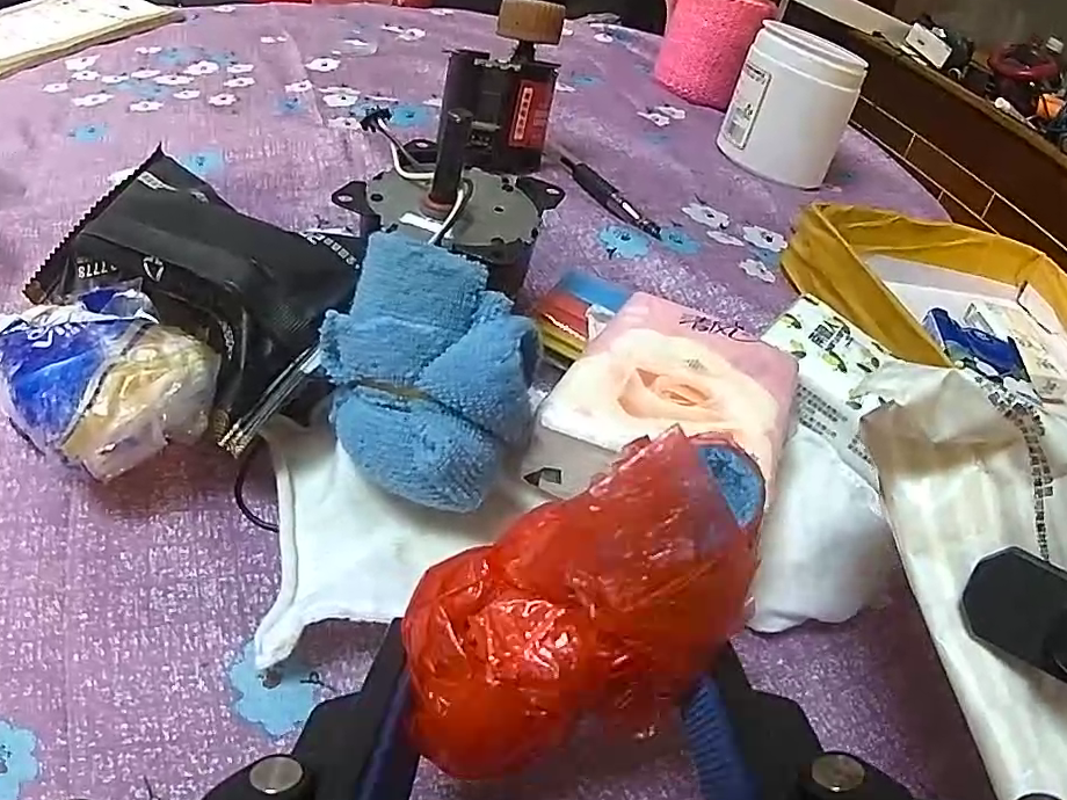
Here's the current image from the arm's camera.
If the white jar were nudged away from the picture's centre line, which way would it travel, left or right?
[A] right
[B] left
A

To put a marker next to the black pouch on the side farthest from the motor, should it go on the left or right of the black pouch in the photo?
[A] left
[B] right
A

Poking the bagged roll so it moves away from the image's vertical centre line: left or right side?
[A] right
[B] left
A

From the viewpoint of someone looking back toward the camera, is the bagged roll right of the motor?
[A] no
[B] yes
B

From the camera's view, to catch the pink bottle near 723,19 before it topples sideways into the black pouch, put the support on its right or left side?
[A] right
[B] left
B

